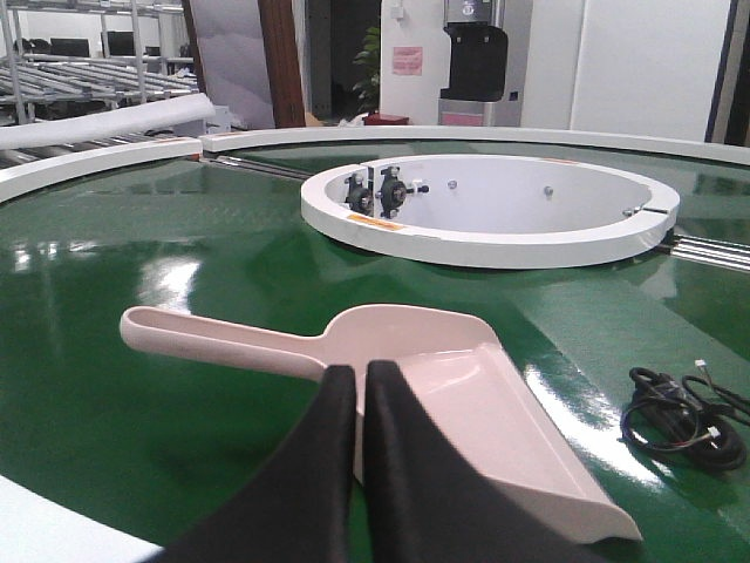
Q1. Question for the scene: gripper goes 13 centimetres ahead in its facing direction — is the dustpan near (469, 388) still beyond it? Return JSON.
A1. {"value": true}

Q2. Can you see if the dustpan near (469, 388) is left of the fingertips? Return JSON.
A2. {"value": false}

